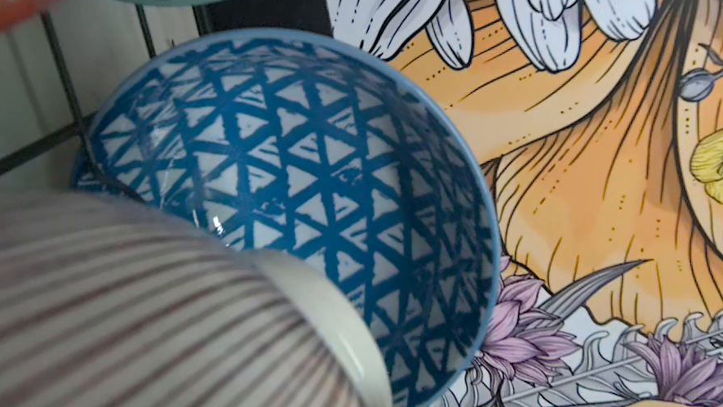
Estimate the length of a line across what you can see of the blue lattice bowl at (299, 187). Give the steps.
Physical span ≈ 10.8 cm
Edges: (146, 64), (490, 315)
Span in pixels = √((490 − 146)² + (315 − 64)²) = 426 px
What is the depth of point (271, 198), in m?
0.193
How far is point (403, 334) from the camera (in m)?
0.174
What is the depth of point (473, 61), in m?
0.282
